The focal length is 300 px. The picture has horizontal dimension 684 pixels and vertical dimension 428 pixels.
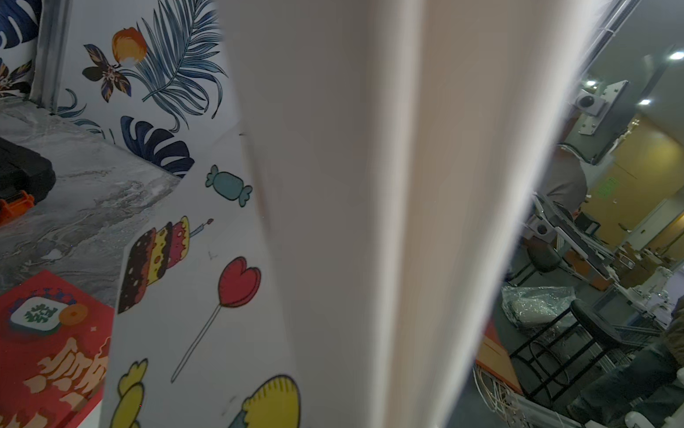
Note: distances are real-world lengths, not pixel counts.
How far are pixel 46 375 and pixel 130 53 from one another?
2.045 ft

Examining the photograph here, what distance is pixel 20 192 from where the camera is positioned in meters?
0.466

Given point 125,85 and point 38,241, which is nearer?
point 38,241

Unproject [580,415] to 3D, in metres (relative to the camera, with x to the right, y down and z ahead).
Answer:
(0.052, 0.040, 0.065)

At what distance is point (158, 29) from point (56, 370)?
62.4cm

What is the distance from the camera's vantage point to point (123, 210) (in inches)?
23.14

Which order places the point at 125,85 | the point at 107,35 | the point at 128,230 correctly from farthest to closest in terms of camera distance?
the point at 125,85 > the point at 107,35 > the point at 128,230

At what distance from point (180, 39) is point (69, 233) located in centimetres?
42.9

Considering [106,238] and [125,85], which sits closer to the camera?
[106,238]

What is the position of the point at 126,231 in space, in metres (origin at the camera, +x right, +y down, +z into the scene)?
(-0.383, 0.025, 0.559)

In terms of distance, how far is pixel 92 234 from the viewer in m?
0.523

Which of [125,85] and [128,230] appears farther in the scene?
[125,85]

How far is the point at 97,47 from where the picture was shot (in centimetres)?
68.1

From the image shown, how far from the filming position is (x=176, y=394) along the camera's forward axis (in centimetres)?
8.5

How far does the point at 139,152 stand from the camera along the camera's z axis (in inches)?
31.45

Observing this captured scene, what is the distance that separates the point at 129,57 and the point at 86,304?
0.539 meters

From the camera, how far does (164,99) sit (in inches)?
28.56

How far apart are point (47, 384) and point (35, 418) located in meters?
0.032

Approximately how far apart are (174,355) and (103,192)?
0.662 metres

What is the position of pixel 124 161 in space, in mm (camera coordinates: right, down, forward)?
(-487, -114, 690)

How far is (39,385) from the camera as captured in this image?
1.179 feet

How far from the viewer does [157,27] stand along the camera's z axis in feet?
2.132

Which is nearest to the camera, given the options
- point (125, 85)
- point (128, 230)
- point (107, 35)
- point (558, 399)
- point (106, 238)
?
point (558, 399)
